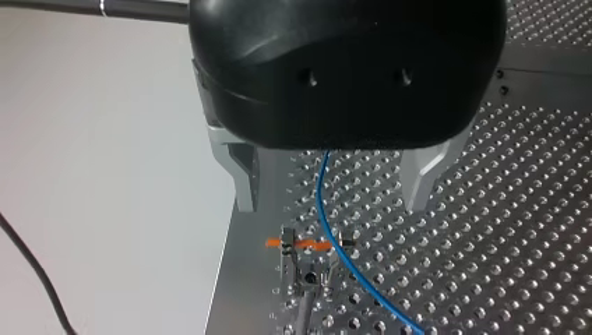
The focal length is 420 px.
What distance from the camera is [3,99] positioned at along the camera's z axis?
472 millimetres

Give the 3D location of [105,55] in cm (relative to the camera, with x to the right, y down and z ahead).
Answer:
(-24.6, -15.8, 53.7)

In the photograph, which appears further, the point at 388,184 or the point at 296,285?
the point at 388,184

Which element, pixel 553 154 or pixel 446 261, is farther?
pixel 553 154

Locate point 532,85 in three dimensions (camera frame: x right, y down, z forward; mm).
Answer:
(278, -114, 512)

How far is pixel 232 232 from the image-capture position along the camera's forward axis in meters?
0.37

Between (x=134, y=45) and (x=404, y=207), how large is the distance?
408mm

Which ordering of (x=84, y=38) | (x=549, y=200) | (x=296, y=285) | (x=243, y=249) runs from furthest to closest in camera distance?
(x=84, y=38) → (x=549, y=200) → (x=243, y=249) → (x=296, y=285)

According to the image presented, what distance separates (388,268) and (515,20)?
1.451 ft

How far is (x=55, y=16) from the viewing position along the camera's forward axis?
577 millimetres

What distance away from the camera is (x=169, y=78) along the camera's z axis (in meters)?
0.52

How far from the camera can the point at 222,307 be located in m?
0.33

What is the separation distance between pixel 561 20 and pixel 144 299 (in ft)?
2.12

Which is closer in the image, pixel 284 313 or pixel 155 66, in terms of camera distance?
pixel 284 313

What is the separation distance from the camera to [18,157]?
1.390ft

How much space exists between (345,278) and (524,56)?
39.7cm

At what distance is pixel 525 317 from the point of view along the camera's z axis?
342 mm

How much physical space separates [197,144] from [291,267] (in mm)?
272

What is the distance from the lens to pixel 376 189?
1.338 ft

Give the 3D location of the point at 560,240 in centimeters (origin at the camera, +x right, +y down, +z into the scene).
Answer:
(23.4, 5.4, 38.3)

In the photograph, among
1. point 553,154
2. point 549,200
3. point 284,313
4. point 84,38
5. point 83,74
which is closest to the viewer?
point 284,313

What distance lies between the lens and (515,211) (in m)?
0.40
